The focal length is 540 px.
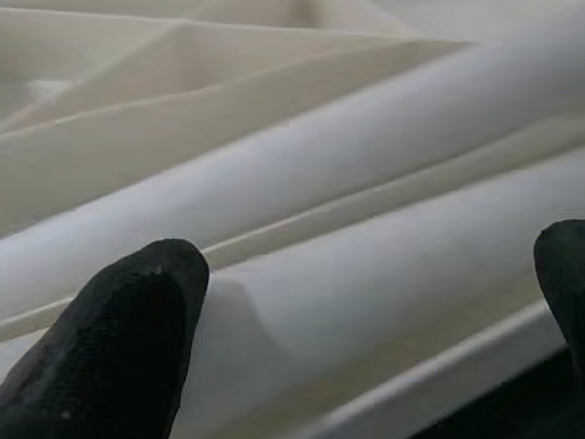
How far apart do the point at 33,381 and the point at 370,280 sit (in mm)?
69

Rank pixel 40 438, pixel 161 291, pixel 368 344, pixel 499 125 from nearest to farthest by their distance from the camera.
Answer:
pixel 40 438
pixel 161 291
pixel 368 344
pixel 499 125

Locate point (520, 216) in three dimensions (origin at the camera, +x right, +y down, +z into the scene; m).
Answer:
(0.056, -0.001, 0.128)

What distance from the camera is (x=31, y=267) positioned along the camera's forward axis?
0.379 ft

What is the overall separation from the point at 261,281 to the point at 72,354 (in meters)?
0.049

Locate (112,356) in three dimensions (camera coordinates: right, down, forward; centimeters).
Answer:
(-2.2, 1.7, 6.9)

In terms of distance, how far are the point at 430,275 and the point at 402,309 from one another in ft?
0.033

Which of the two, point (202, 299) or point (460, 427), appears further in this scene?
point (460, 427)

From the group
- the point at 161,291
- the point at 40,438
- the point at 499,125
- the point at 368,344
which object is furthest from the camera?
the point at 499,125

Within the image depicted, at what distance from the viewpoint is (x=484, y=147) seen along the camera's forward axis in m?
0.143

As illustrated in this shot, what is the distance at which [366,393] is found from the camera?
0.352ft

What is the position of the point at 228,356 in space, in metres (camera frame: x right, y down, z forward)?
(-0.011, 0.025, 0.101)

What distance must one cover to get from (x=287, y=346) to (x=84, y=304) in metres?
0.044

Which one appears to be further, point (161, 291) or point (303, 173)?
point (303, 173)

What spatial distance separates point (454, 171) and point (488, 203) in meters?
0.014

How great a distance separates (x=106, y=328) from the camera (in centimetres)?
7.1

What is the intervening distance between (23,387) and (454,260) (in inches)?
3.47

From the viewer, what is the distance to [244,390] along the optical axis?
0.102m

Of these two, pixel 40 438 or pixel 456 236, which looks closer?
pixel 40 438

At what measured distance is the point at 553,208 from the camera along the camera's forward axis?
13.2 centimetres

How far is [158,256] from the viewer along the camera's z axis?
8.9 centimetres

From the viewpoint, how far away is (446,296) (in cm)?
11.9

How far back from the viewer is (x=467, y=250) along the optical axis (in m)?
0.121
